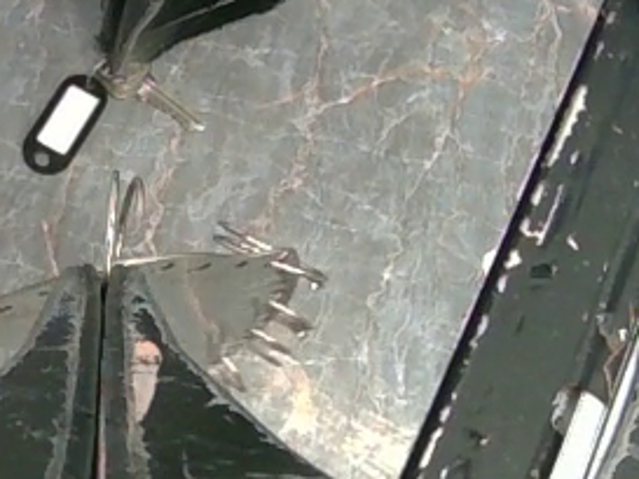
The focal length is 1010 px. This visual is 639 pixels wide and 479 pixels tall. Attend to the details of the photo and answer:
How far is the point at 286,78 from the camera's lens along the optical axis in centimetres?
45.0

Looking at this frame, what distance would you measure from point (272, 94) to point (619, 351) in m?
0.178

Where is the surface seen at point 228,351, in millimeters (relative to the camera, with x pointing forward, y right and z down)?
(407, -38, 44)

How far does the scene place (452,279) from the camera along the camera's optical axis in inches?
17.45

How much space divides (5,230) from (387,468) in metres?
0.177

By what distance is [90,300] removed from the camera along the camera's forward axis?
12.8 cm

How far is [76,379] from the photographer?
100 mm

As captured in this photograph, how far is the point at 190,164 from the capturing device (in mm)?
425

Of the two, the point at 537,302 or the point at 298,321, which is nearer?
the point at 298,321

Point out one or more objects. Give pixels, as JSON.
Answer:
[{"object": "keyring", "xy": [120, 227]}]

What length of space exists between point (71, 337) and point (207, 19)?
0.991 ft

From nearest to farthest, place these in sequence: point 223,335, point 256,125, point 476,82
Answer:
point 223,335
point 256,125
point 476,82

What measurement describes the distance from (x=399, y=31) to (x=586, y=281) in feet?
0.444

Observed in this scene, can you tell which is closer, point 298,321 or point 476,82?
point 298,321

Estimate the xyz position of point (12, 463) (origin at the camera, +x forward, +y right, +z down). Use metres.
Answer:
(0.078, -0.024, 0.018)

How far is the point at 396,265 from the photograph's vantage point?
438 millimetres

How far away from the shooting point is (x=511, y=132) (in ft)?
1.551

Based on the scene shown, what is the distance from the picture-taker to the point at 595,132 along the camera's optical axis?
19.05 inches
